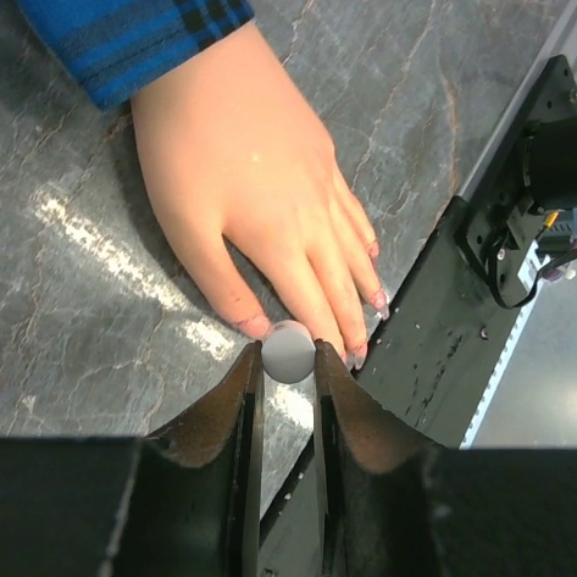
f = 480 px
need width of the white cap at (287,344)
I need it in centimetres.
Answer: 1.5 cm
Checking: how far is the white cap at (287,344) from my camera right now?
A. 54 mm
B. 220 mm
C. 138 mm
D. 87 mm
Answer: C
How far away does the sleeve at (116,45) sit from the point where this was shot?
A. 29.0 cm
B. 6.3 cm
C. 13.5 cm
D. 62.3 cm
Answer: C
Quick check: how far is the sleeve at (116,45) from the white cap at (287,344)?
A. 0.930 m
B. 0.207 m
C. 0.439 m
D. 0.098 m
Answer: D
